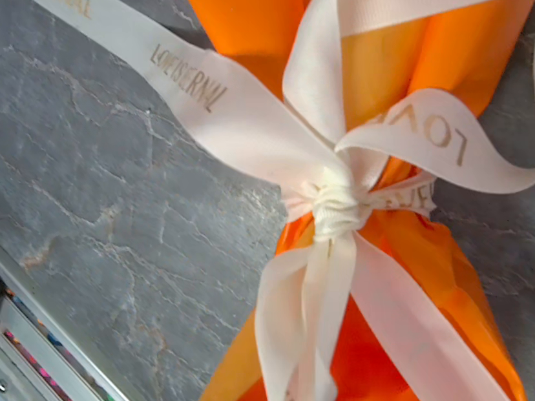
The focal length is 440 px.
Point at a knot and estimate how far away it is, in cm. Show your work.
Pixel: (340, 214)
Edge pixels: (312, 213), (370, 207)
Apparent size = √((370 − 312)² + (213 − 207)²) = 58 px
True size ≈ 1.8 cm
Distance = focal length × true size ÷ apparent size = 440 × 1.8 ÷ 58 = 13.7 cm
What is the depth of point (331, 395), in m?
0.09
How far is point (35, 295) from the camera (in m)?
0.30
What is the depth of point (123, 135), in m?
0.24
